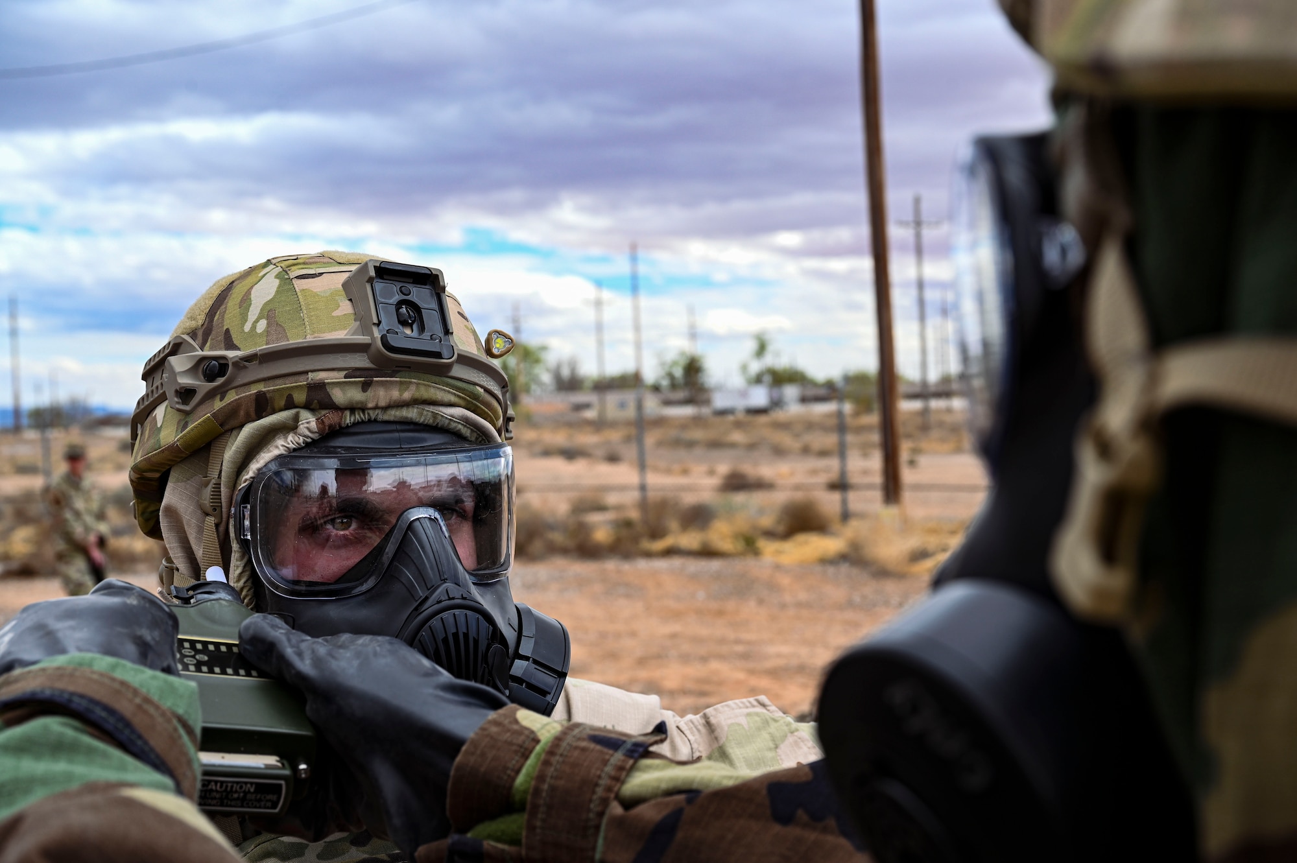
Input: What's the depth of the green handheld detector device in this frame?
1. 31.3 inches
2. 44.4 inches
3. 22.1 inches
Output: 1.
Input: I want to know how far the gas mask clear lens @ (1002, 268) is from the camera.
1. 19.4 inches
2. 5.6 inches
3. 10.4 inches
Output: 1.
Input: nearer the camera? the camouflage uniform sleeve @ (626, 800) or the camouflage combat helmet @ (293, 386)
1. the camouflage combat helmet
2. the camouflage uniform sleeve
Output: 2.
Input: Could you estimate how far the black gas mask @ (996, 621) is from the camera?
1. 6.4 inches
2. 19.0 inches
3. 11.0 inches
Output: 2.
Input: What's the distance from my viewpoint to the black rubber glove @ (373, 729)?
1. 56.7 inches
2. 105.4 inches
3. 30.5 inches
4. 16.4 inches
Output: 3.
Input: What is the true 3D distance from the camouflage uniform sleeve @ (626, 800) to the gas mask clear lens @ (1002, 268)?
1. 13.0 inches
2. 25.6 inches
Output: 1.
